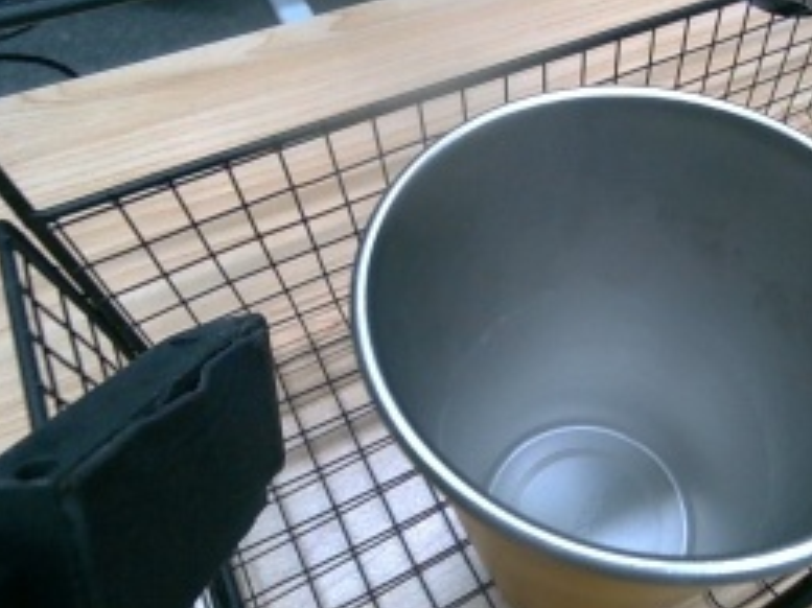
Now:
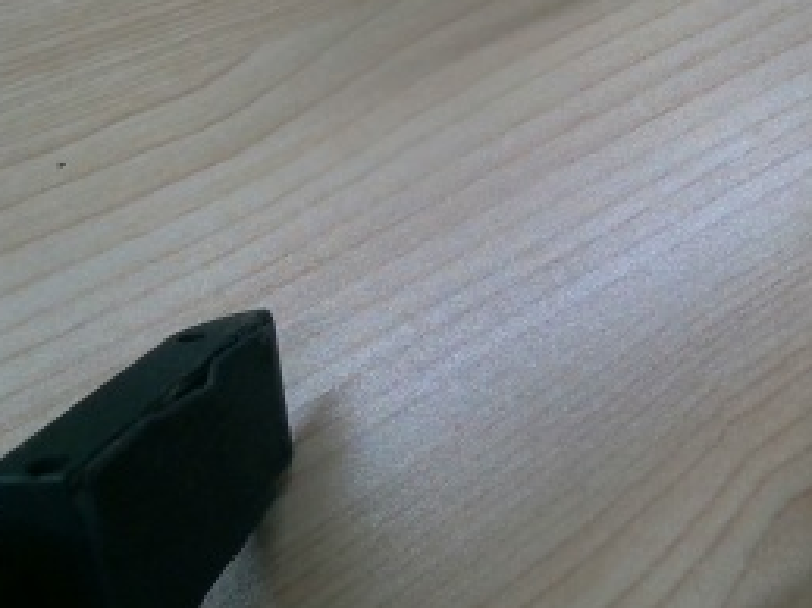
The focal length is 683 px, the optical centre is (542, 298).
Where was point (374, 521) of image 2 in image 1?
out of view
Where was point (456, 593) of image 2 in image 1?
out of view
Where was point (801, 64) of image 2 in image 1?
out of view
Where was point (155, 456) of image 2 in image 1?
on the gripper
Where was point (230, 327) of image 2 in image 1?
on the gripper
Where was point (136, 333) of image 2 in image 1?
out of view
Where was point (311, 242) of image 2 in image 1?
out of view
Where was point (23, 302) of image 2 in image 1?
out of view
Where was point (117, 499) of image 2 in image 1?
on the gripper
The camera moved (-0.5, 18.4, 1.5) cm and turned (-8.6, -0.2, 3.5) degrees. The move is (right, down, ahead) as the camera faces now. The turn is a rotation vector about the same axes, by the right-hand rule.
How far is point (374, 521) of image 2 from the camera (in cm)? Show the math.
In image 1: out of view, so can't triangulate
Depth by eye ≈ 9.3 cm
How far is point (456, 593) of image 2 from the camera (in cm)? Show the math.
In image 1: out of view, so can't triangulate
Depth by eye ≈ 8.9 cm
